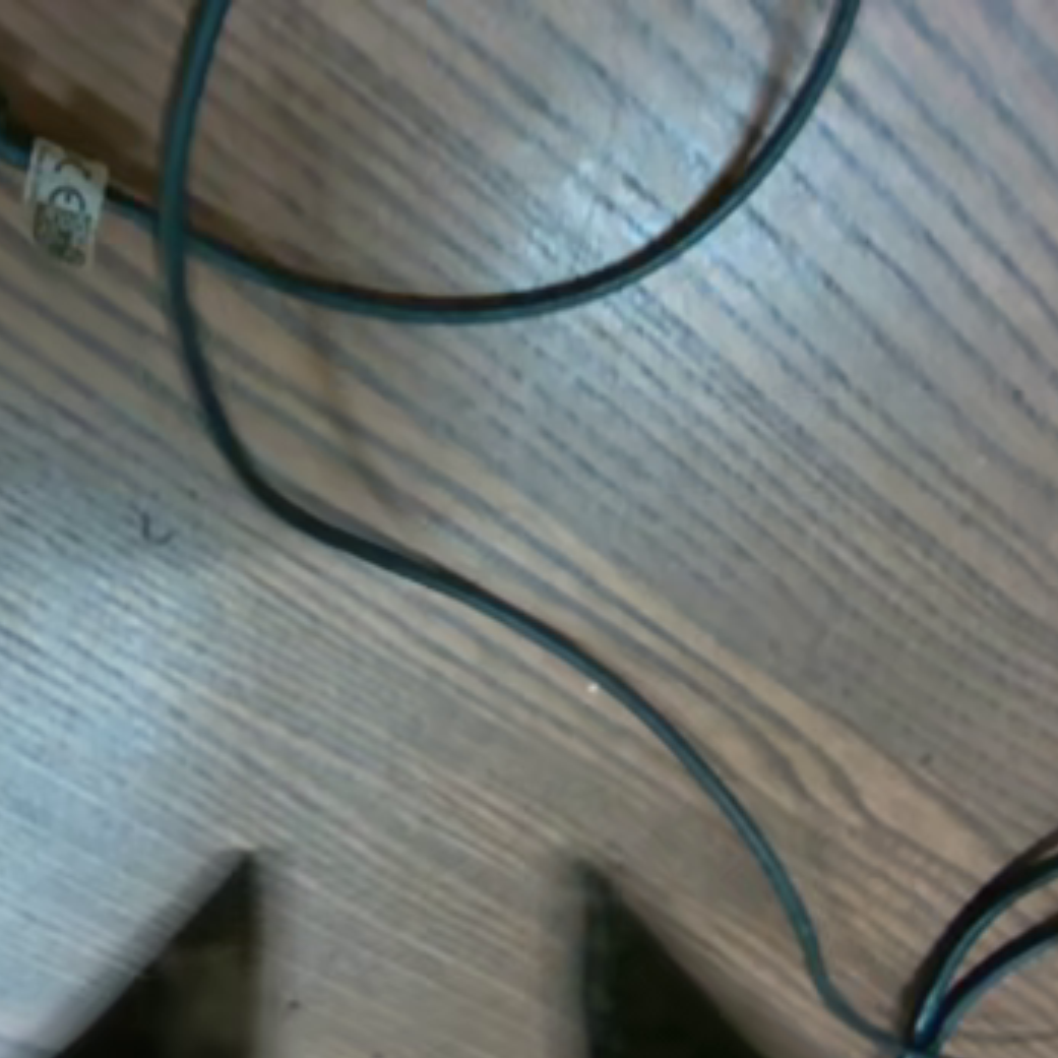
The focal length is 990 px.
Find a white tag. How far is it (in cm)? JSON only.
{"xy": [65, 193], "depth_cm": 14.8}
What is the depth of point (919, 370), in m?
0.17
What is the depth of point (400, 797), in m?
0.21
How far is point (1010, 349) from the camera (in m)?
0.17
